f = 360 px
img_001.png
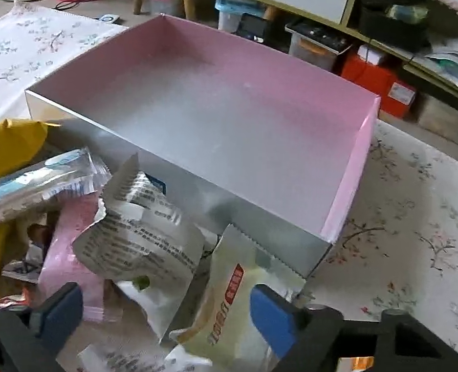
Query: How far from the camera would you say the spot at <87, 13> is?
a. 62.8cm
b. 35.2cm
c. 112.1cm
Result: c
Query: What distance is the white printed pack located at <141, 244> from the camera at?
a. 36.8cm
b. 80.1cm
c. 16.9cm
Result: c
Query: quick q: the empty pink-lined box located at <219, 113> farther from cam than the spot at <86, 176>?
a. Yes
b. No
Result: a
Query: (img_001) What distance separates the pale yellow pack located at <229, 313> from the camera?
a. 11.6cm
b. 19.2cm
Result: b
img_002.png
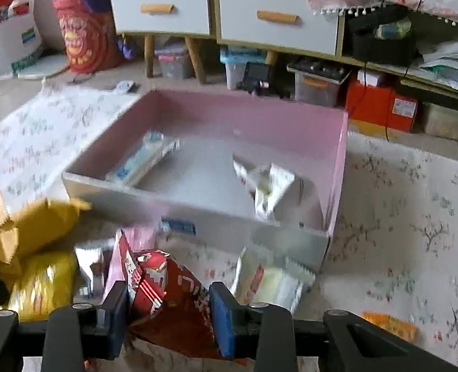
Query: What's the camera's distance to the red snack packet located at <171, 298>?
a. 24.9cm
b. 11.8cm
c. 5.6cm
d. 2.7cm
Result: b
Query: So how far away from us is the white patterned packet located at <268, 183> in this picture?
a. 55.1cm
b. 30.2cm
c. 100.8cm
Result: b
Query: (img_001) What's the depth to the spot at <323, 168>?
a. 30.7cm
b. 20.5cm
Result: a
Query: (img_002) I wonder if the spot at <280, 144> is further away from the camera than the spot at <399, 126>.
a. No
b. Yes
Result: a
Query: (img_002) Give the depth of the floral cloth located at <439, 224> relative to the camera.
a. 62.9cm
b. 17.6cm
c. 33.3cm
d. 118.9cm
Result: c
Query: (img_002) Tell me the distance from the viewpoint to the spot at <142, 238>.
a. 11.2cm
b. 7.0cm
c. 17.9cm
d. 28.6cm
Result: d
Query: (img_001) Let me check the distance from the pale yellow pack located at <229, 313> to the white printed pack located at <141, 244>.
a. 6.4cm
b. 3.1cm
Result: a
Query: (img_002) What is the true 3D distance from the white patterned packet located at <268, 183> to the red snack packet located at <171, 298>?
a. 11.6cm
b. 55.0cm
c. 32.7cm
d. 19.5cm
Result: d
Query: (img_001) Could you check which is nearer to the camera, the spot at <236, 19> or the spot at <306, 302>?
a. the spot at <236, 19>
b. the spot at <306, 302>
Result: b
